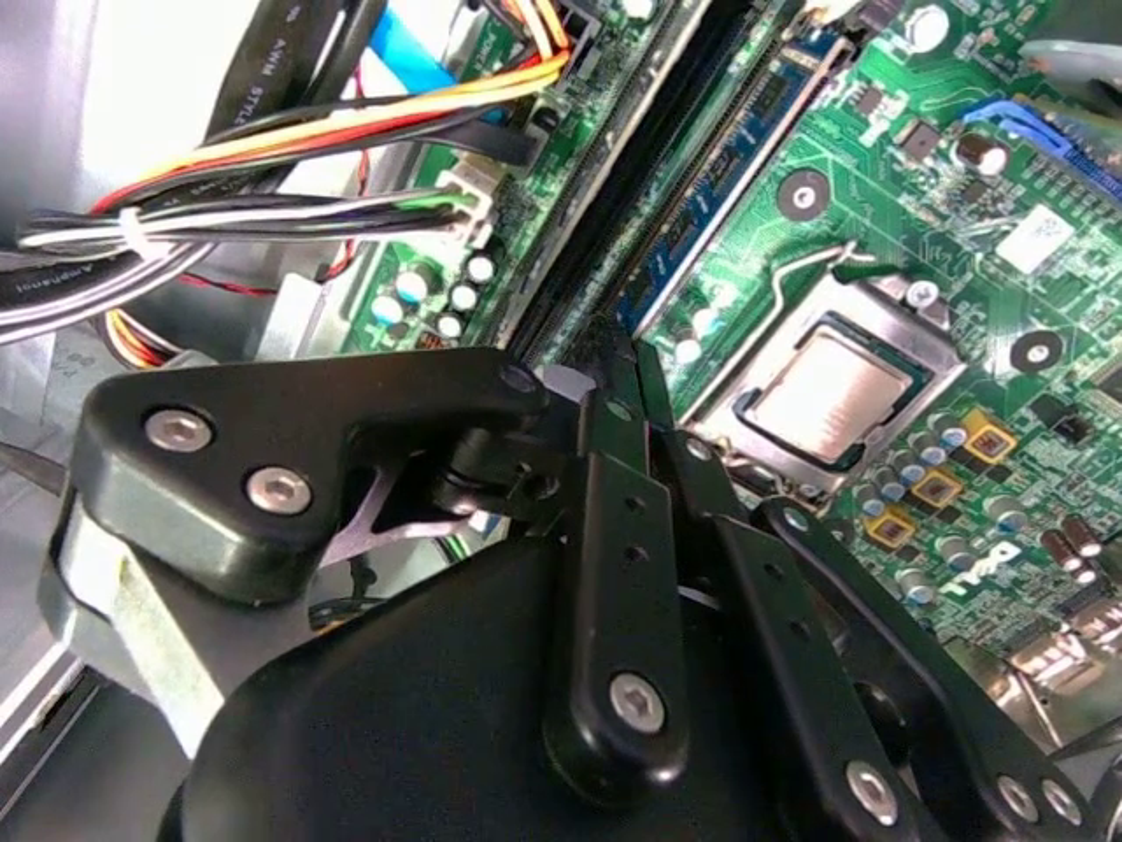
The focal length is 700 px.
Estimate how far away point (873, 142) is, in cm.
15.2
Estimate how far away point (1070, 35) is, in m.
0.106
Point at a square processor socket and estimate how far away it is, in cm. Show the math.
Position in the image: (835, 393)
Edge pixels: (789, 446), (869, 353)
Span in the image = sqrt((869 - 789)**2 + (446 - 353)**2) = 123 px
True span ~ 3.2 cm
Depth = focal length * true span / span in the image = 700 * 3.2 / 123 = 18.2 cm
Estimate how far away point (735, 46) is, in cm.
14.2
